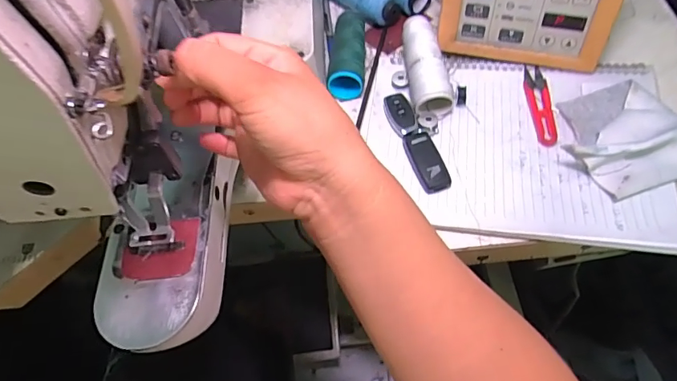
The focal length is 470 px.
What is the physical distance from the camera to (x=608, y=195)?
43.0 centimetres

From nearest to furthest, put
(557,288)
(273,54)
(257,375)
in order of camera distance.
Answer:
(273,54), (257,375), (557,288)

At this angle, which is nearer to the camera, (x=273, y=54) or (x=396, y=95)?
(x=273, y=54)

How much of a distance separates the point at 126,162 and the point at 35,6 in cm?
10.1

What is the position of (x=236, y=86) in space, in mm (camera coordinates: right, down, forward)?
(-51, -52, 233)

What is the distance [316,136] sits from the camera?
23.6 centimetres

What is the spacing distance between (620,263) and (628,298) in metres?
0.073

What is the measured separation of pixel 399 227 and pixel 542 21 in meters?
0.339

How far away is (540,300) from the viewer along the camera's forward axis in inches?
36.43

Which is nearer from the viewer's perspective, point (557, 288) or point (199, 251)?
point (199, 251)

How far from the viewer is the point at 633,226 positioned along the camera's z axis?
410 mm

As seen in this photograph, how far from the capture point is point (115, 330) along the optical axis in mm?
301

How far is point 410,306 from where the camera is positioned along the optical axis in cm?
26.6

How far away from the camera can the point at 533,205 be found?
0.436 metres

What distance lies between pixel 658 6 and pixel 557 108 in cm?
21.5

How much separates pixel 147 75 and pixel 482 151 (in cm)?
34.1

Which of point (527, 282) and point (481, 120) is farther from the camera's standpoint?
point (527, 282)

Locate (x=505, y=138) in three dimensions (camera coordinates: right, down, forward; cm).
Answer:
(17.3, -5.4, 47.8)

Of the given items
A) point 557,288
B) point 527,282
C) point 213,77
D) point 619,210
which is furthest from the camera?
point 527,282

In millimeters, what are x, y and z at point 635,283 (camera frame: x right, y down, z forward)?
(566, 176, 884)

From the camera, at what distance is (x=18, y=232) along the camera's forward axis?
0.474m

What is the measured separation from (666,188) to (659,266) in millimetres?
523

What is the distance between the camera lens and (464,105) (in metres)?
0.497
